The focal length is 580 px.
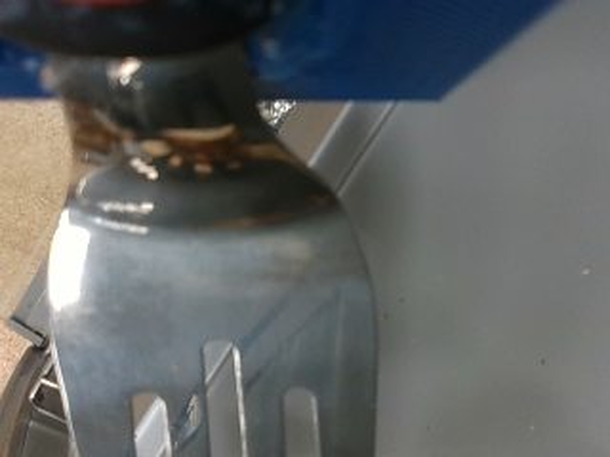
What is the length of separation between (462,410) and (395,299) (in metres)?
0.039

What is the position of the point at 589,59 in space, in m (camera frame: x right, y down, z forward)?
(0.065, -0.039, 0.138)

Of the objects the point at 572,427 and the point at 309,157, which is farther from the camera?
the point at 572,427

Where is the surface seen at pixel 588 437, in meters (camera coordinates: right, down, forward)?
(0.079, 0.061, 0.168)

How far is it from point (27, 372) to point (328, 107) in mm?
237

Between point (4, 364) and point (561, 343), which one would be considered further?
point (4, 364)

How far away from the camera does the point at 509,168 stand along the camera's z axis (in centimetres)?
14.3

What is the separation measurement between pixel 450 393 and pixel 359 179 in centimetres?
6.4

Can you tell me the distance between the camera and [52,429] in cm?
26.2

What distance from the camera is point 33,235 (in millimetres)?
373

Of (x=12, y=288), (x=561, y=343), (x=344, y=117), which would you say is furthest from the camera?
(x=12, y=288)

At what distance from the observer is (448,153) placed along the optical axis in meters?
0.140

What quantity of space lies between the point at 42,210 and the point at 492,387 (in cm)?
30.9

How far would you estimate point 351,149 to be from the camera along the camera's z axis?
0.449 ft

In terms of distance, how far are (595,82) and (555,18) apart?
1.9 centimetres

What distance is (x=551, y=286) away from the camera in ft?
0.503

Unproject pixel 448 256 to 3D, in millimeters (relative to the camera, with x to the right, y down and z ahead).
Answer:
(34, 8, 147)

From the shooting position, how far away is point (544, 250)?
0.150 m

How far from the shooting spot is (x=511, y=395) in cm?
16.0

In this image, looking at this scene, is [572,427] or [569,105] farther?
[572,427]

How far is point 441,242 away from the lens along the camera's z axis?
14.6 centimetres

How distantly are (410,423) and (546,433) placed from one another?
0.040 metres

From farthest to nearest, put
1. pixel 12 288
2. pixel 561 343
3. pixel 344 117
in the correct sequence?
pixel 12 288 → pixel 561 343 → pixel 344 117
